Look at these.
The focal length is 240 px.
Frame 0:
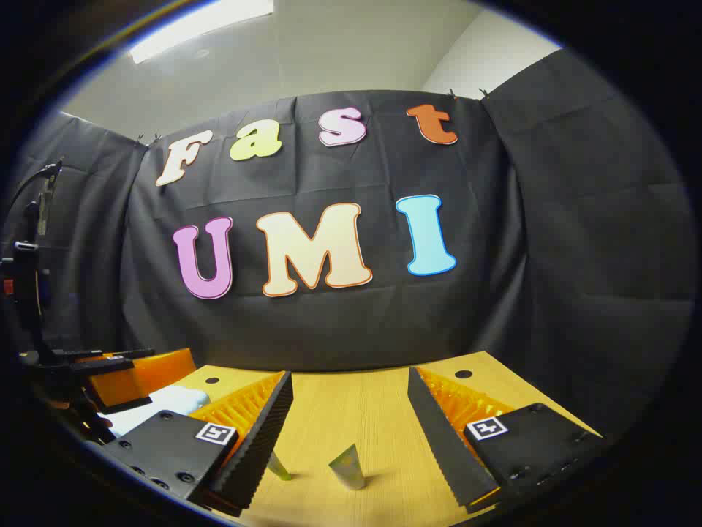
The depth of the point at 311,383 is 67.1 centimetres.
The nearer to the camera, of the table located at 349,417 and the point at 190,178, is the table located at 349,417.
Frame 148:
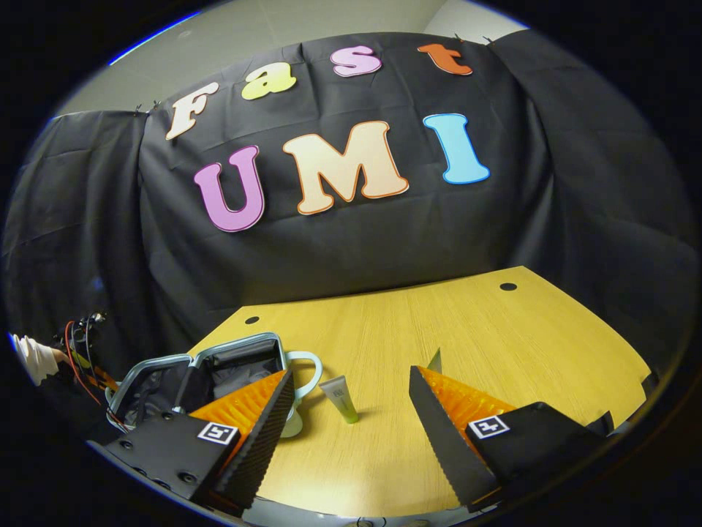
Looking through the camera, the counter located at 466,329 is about 48.7 centimetres away.
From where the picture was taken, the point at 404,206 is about 70.8 centimetres away.
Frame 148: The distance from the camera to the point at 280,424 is 9.6 centimetres.
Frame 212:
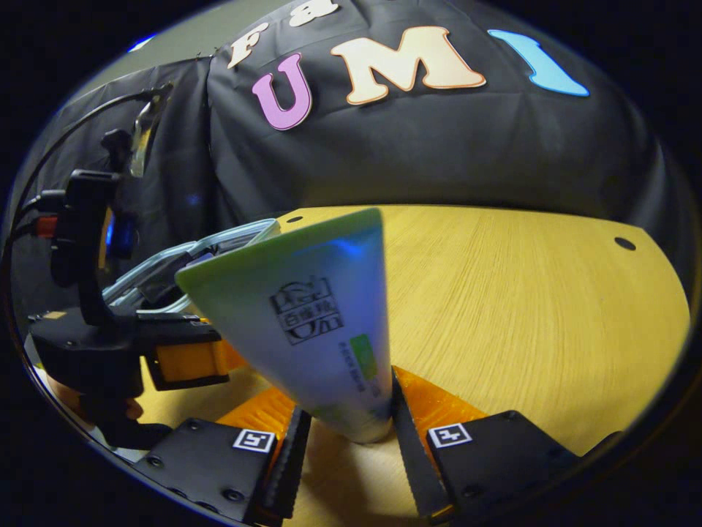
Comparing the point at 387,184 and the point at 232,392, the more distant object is the point at 387,184.
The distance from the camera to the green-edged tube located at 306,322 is 5.7 centimetres.
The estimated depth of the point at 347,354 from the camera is 6.5 centimetres.
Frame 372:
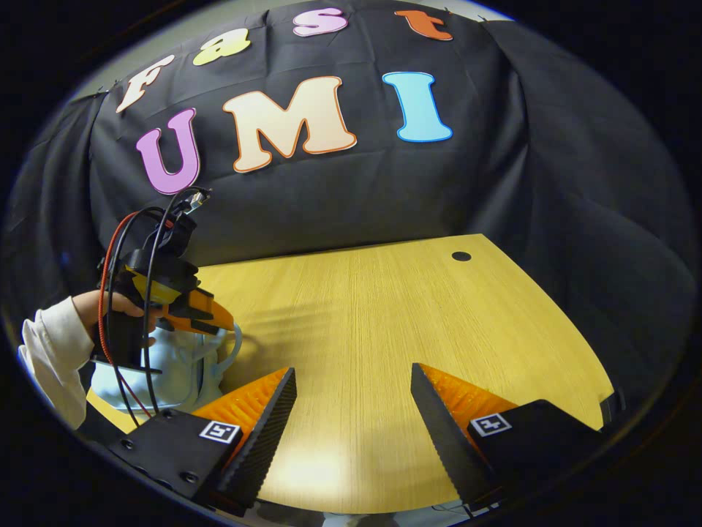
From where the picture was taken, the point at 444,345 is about 37.0 centimetres away.
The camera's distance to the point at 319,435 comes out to 24.7 centimetres.
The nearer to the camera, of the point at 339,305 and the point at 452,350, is the point at 452,350.
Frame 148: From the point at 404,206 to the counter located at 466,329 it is 45.4 centimetres.
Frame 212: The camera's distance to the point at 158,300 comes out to 31.2 centimetres.
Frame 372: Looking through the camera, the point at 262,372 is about 36.3 centimetres away.
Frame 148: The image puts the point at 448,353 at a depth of 42.7 centimetres.
